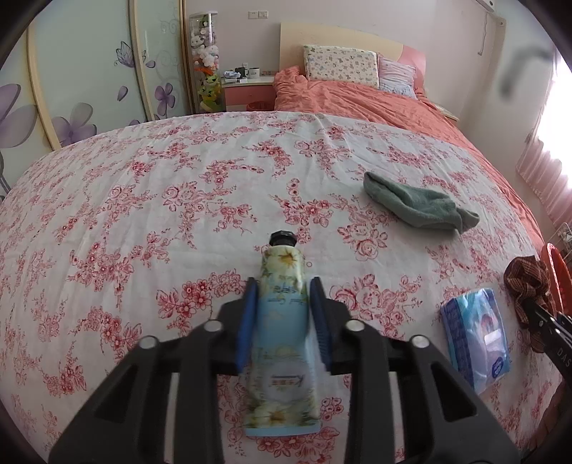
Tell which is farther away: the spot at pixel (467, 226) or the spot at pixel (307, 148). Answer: spot at pixel (307, 148)
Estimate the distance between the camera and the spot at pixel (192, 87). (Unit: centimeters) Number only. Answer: 165.8
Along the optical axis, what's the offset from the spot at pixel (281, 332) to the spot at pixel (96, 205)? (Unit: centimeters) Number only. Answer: 8.1
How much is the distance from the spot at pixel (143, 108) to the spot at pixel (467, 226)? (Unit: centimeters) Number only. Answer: 163.3
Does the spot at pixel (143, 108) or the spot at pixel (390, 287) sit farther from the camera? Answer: spot at pixel (143, 108)
